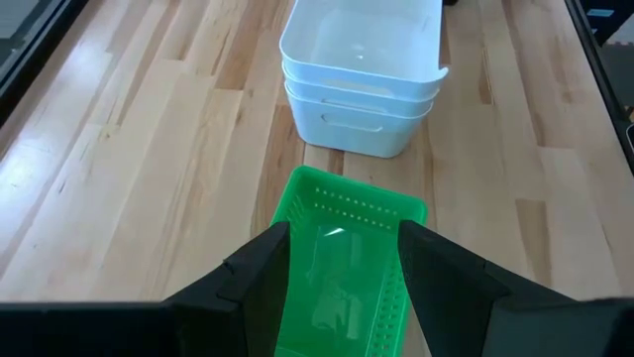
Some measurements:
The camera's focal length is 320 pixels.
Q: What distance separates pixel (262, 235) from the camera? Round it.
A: Pixel (262, 235) sits about 9 centimeters away.
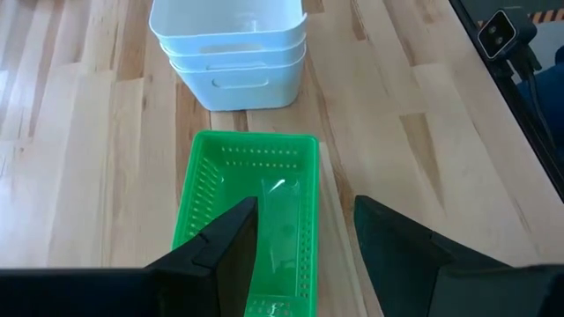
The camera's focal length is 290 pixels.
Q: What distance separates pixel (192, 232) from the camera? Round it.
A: Pixel (192, 232) sits about 25 centimeters away.
